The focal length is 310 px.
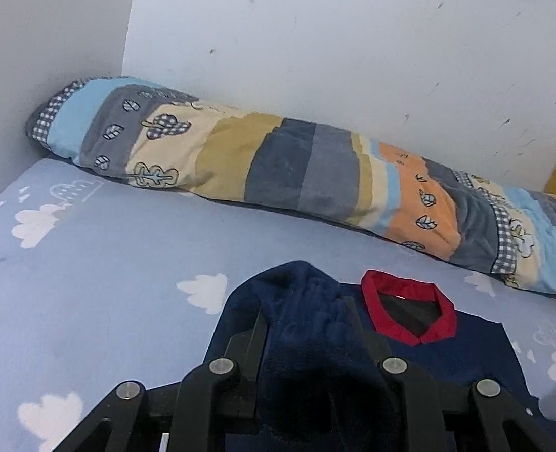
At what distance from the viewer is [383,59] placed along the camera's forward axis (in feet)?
2.901

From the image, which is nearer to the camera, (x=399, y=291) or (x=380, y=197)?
(x=399, y=291)

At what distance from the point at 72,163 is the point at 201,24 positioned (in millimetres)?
616

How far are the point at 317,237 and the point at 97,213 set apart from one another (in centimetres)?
44.3

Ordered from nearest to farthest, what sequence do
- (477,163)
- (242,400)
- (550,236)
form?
1. (242,400)
2. (550,236)
3. (477,163)

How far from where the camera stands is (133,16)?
2.803ft

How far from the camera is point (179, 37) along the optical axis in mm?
901

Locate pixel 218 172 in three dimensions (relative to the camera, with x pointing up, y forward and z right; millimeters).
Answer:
(106, 611, -120)

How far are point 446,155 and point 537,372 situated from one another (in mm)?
869

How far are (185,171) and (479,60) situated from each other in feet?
3.373

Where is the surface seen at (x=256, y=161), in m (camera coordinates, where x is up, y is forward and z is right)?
(0.128, 0.609, -0.044)

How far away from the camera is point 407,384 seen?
67 mm

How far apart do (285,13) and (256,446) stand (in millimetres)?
1072

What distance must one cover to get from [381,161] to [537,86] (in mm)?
866

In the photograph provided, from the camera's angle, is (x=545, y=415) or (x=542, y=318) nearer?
(x=545, y=415)

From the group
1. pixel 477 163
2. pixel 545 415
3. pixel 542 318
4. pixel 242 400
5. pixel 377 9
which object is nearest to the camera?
pixel 242 400

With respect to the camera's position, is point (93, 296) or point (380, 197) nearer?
point (93, 296)

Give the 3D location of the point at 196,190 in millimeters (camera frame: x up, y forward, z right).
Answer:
(75, 639, -173)

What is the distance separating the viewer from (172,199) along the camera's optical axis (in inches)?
24.68

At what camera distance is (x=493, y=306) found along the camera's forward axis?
532 mm

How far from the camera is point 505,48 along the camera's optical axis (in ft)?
2.519

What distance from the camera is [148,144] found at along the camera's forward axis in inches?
23.71

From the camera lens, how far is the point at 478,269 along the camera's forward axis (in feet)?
2.022
